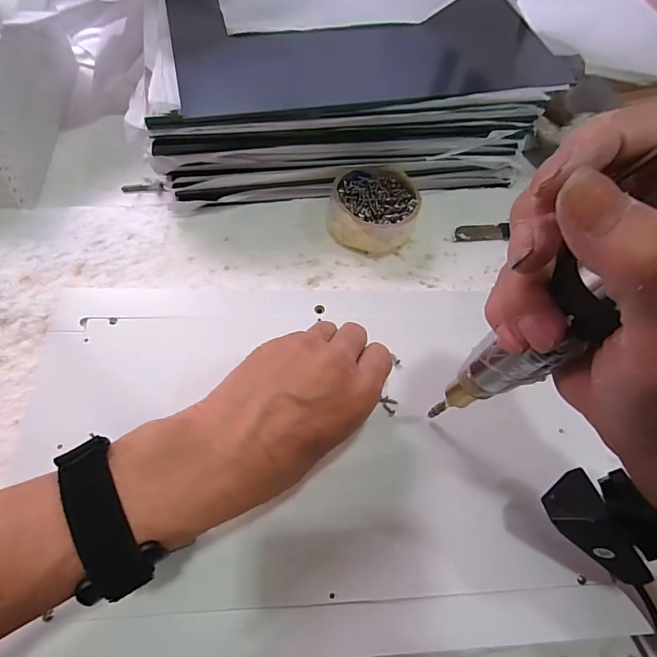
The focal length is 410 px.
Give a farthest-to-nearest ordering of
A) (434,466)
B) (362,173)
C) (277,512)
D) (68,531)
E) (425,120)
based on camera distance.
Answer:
(362,173)
(425,120)
(434,466)
(277,512)
(68,531)

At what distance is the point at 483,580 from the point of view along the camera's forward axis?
26.8cm

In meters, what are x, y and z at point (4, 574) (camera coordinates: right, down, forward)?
(-0.126, 0.095, 0.161)

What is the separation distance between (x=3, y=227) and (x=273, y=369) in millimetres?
332

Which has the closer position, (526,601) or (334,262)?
(526,601)

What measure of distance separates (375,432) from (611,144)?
22.6 cm

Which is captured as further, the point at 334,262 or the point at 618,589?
the point at 334,262

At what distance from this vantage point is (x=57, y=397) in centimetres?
30.3

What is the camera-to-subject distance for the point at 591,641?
27.8 centimetres

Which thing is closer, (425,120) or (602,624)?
(602,624)

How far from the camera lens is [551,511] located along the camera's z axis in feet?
0.759

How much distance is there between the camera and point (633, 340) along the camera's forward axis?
0.133 m

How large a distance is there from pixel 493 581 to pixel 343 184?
0.343 m

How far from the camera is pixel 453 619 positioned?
10.20 inches

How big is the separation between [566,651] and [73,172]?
608 millimetres

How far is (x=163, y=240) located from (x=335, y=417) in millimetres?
264

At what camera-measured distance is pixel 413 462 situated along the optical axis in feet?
0.969

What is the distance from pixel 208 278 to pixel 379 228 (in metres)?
0.161

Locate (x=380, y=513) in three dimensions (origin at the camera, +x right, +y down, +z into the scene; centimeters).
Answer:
(3.5, 12.4, 27.7)

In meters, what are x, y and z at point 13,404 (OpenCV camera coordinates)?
(-0.233, 0.057, 0.307)

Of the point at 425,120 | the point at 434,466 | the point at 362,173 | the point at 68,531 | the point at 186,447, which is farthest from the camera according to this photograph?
the point at 362,173

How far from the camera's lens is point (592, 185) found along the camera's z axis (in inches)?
4.76

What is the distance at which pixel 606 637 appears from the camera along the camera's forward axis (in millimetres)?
279
